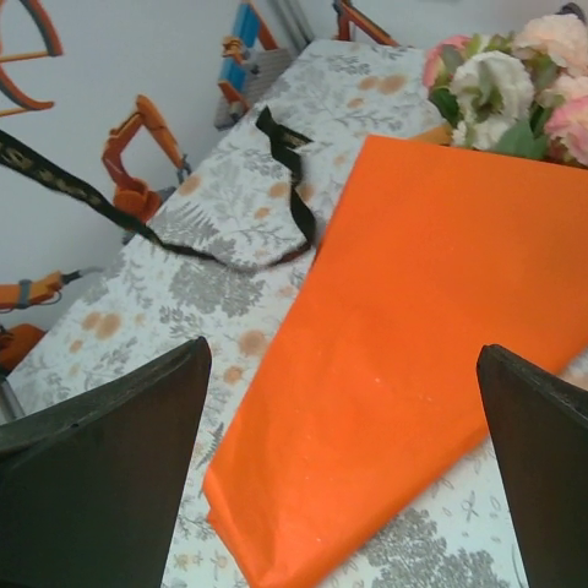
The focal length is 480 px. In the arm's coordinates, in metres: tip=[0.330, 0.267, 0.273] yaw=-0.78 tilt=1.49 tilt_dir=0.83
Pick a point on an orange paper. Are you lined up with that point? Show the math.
Orange paper: at (458, 250)
Spot straight below the gripper: (489, 510)
Offset right in the picture ≈ 0.016 m (measured parallel to the ground, though from here the point appears left of the landing spot)
Offset up in the picture ≈ 0.192 m
Picture right, in the arm's axes = (cos(yaw), sin(yaw)) = (cos(-0.78), sin(-0.78)) = (0.711, -0.703)
Picture up, in the arm's axes = (-sin(yaw), cos(yaw)) = (0.703, 0.711)
Move = offset right × picture right + offset up × picture up = 0.016 × (0.711, -0.703) + 0.192 × (0.703, 0.711) = (0.146, 0.125) m
New position = tip + move = (0.330, 0.267) + (0.146, 0.125) = (0.476, 0.392) m
Length of the move = √(0.146² + 0.125²) = 0.192 m
Lined up (within 0.02 m)? 0.192 ≥ 0.02, so no
